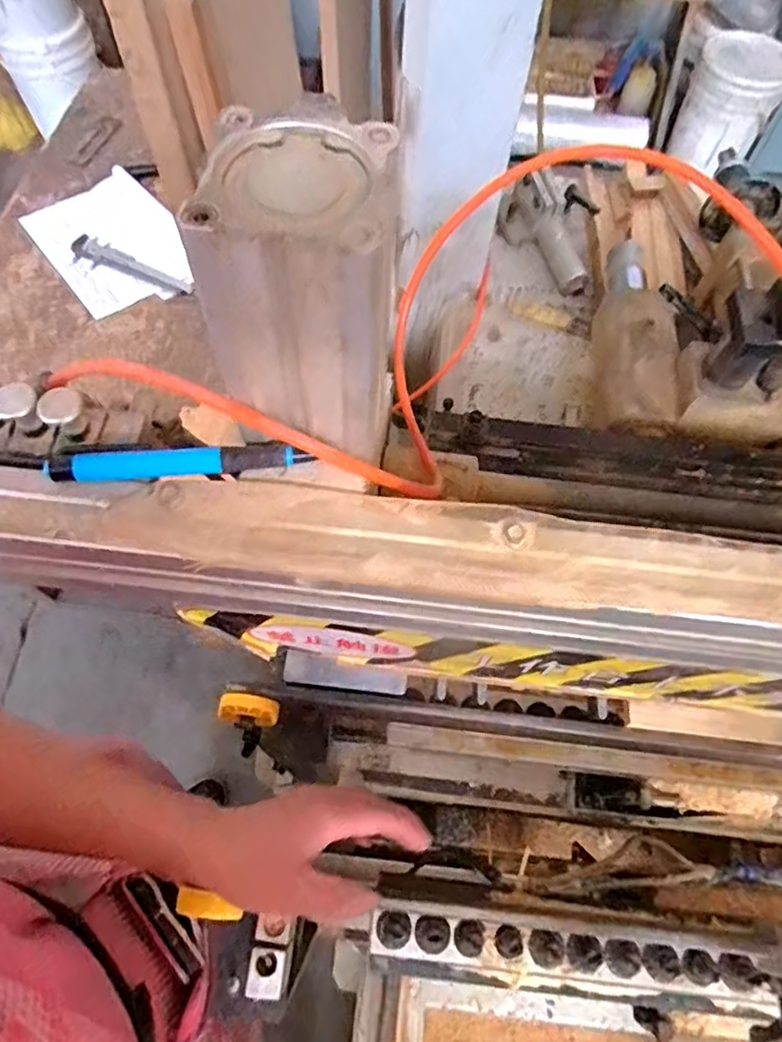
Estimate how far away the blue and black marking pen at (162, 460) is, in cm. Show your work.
Edge pixels: (43, 470), (313, 456)
Real size parallel to the image plane ≈ 12.4 cm
Size in pixels = √((313 - 43)² + (470 - 456)²) = 270 px
Focal length ≈ 620 px
Distance = focal length · real size / size in pixels = 620 · 12.4 / 270 = 28.5 cm
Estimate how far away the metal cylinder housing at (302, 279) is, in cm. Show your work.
Edge pixels: (307, 94), (290, 428)
Real size parallel to the image plane ≈ 13.6 cm
Size in pixels = √((307 - 290)² + (428 - 94)²) = 334 px
Distance = focal length · real size / size in pixels = 620 · 13.6 / 334 = 25.2 cm
